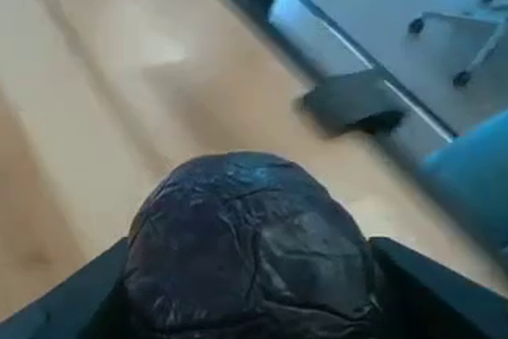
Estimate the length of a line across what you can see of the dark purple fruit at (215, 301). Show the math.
Actual size ≈ 4.0 cm
Endpoints: (126, 301), (380, 301)
Size in the image = 380 - 126 = 254 px
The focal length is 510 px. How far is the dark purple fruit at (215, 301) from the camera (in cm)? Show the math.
Distance from the camera = focal length · actual size / size in the image = 510 · 4.0 / 254 = 8.0 cm
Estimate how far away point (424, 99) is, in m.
1.834
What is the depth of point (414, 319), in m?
0.083
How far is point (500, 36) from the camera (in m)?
2.187
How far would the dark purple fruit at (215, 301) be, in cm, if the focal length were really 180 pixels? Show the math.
Distance from the camera = focal length · actual size / size in the image = 180 · 4.0 / 254 = 2.8 cm
